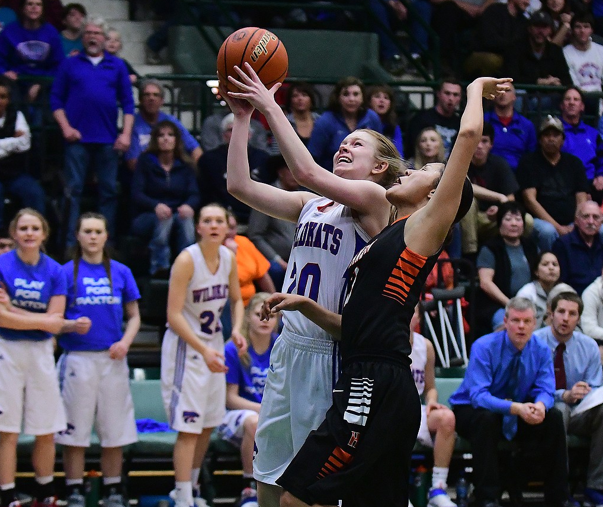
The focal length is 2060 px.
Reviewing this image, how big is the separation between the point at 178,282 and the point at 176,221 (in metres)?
2.98

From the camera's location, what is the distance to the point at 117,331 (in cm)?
1267

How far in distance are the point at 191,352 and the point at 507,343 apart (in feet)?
7.51

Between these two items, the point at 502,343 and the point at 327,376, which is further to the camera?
the point at 502,343

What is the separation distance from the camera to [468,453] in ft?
45.3

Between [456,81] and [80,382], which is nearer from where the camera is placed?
[80,382]

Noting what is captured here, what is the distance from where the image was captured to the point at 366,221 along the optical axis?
296 inches

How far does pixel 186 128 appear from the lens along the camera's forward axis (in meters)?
18.6

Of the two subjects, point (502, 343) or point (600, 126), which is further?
point (600, 126)

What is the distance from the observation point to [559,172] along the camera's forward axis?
1788 centimetres

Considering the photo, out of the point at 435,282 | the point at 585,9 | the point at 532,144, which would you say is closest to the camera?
the point at 435,282

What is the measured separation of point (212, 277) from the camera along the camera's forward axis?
12.7 metres

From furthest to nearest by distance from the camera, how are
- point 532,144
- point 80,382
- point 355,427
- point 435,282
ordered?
point 532,144, point 435,282, point 80,382, point 355,427

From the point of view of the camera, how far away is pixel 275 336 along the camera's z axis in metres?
13.6

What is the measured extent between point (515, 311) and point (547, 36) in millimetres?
7706

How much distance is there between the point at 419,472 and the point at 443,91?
5.05 m

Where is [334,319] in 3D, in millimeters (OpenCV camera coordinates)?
(116, 232, 7258)

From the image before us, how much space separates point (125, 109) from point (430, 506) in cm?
469

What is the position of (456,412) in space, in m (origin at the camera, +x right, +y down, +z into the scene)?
(1.02, 1.05, 13.59)

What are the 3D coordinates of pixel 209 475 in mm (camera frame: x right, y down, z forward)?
(-591, 1424, 13239)

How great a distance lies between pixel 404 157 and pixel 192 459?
5.57m

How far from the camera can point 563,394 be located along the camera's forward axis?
13.9m

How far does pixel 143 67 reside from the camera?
20.5 meters
